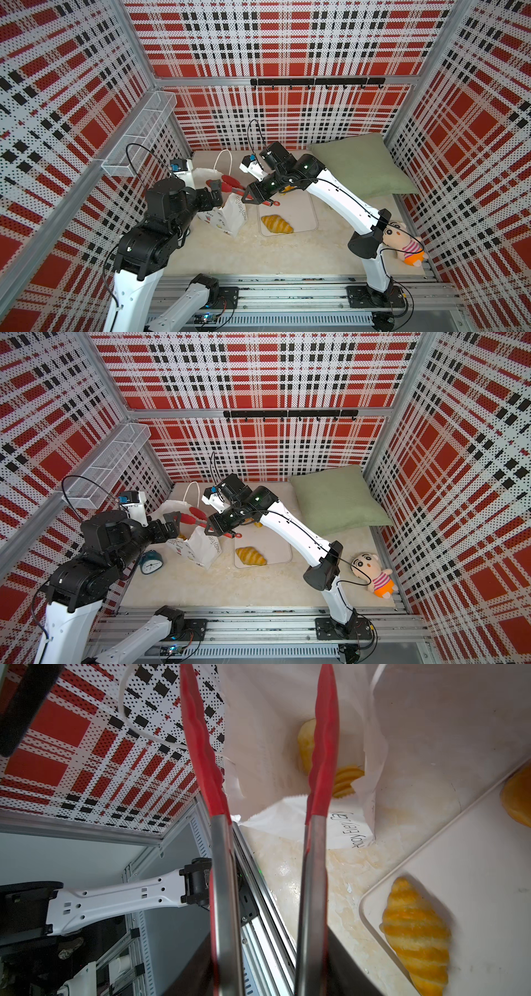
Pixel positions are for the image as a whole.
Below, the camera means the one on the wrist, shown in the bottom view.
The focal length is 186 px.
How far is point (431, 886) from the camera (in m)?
0.289
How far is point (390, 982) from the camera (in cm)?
29.6
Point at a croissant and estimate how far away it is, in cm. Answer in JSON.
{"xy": [417, 934], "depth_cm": 25.2}
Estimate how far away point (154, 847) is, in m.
0.688
